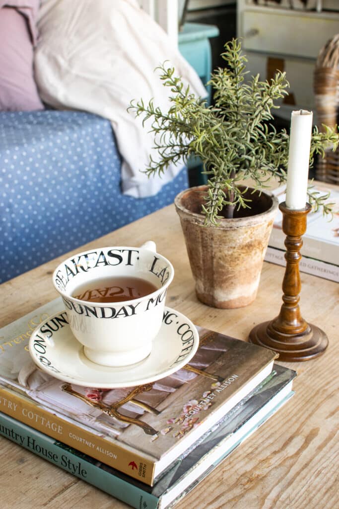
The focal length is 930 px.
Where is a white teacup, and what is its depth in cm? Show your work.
Pixel: (114, 318)
Endpoints: (113, 365), (114, 247)
Span in pixels = √((114 − 113)² + (365 − 247)²) = 118 px
True span ≈ 11.5 cm
Distance = focal length × true span / span in pixels = 930 × 11.5 / 118 = 90.6 cm
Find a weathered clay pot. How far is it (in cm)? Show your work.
Pixel: (226, 248)
Endpoints: (205, 186), (229, 308)
Span in pixels = √((229 − 205)² + (308 − 186)²) = 124 px
True span ≈ 14.2 cm
Distance = focal length × true span / span in pixels = 930 × 14.2 / 124 = 106.5 cm
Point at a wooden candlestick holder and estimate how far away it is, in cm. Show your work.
Pixel: (291, 316)
Endpoints: (291, 361), (294, 211)
Span in pixels = √((294 − 291)² + (361 − 211)²) = 150 px
True span ≈ 16.1 cm
Distance = focal length × true span / span in pixels = 930 × 16.1 / 150 = 99.8 cm
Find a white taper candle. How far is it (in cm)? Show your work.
Pixel: (299, 159)
Endpoints: (295, 209), (302, 109)
Span in pixels = √((302 − 295)² + (209 − 109)²) = 100 px
True span ≈ 10.1 cm
Distance = focal length × true span / span in pixels = 930 × 10.1 / 100 = 93.9 cm
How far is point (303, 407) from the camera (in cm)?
92.5
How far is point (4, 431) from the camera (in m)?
0.892
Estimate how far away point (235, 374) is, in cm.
90.5
